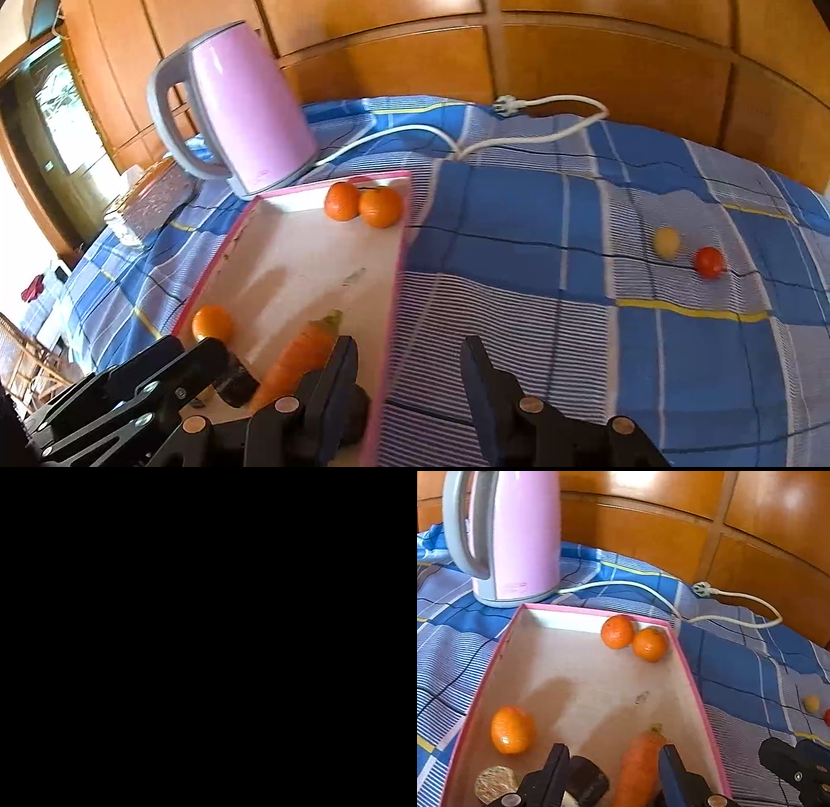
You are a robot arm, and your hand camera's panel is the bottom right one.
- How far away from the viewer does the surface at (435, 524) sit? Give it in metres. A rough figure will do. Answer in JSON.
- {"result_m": 0.51}
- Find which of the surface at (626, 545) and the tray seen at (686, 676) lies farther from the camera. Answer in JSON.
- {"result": "surface at (626, 545)"}
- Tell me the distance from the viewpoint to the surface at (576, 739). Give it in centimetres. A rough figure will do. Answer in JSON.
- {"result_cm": 20}
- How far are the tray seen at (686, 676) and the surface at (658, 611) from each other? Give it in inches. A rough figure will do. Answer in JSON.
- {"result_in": 6}
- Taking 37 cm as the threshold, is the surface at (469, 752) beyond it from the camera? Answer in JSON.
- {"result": false}
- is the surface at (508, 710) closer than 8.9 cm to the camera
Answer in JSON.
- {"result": false}
